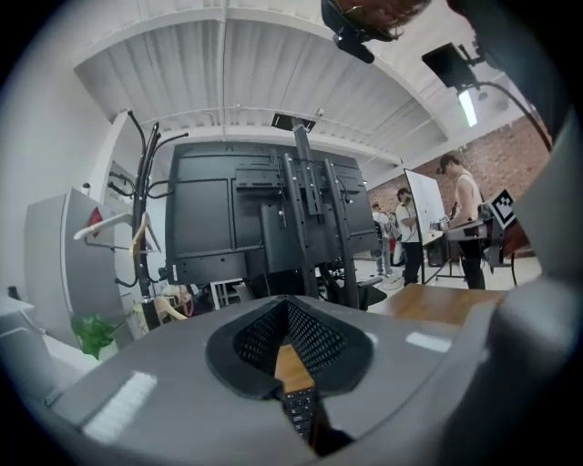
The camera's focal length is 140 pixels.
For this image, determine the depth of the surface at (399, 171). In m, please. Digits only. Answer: 3.144
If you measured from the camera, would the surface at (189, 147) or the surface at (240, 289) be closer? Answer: surface at (189, 147)
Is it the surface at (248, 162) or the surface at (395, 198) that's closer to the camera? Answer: surface at (248, 162)
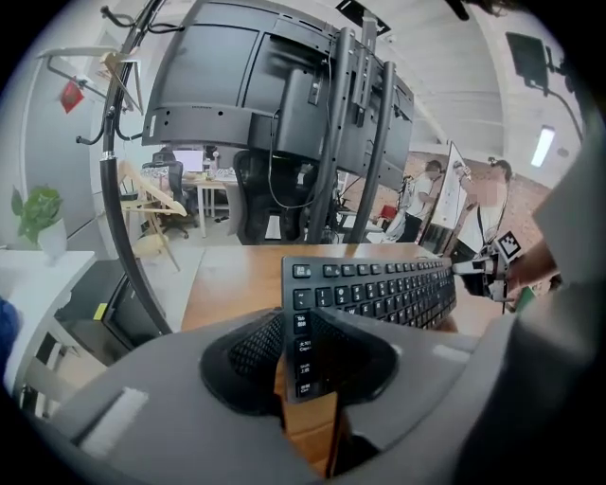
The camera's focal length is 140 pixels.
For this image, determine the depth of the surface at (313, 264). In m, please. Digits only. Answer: 0.119
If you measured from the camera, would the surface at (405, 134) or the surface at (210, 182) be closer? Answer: surface at (405, 134)
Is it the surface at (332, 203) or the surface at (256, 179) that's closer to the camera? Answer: surface at (256, 179)
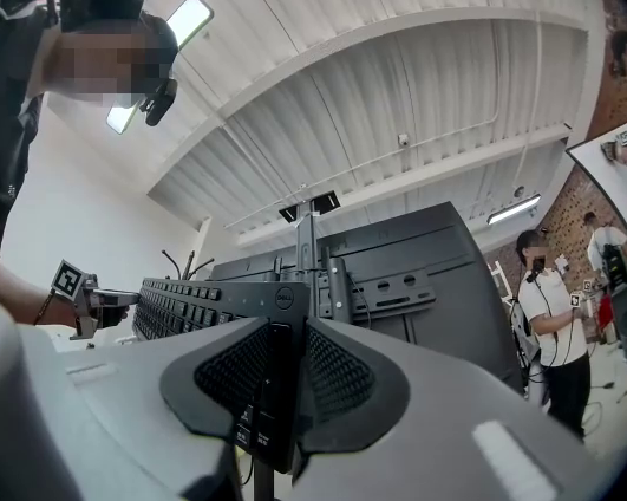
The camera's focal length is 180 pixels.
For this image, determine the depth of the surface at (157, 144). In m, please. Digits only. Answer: 1.256
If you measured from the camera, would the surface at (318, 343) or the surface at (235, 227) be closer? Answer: surface at (318, 343)
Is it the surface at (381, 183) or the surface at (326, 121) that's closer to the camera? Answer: surface at (326, 121)
